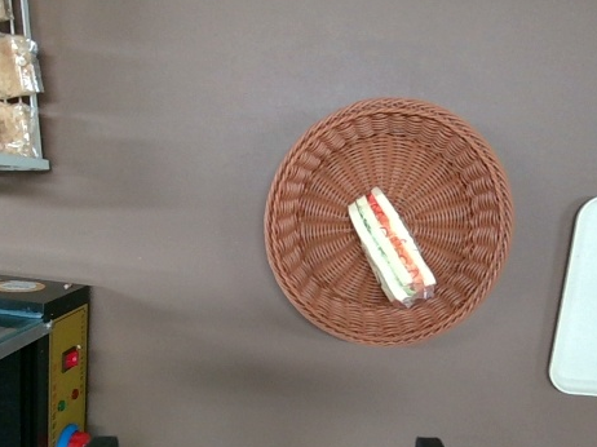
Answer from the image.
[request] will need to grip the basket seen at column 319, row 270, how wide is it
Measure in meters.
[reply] Around 0.295 meters, I'd say.
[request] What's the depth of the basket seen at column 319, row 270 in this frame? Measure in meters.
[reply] Looks like 0.652 meters.
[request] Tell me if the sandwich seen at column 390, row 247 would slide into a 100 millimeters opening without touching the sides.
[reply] Yes.
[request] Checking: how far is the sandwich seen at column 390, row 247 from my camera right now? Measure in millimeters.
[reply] Depth: 563 millimeters.
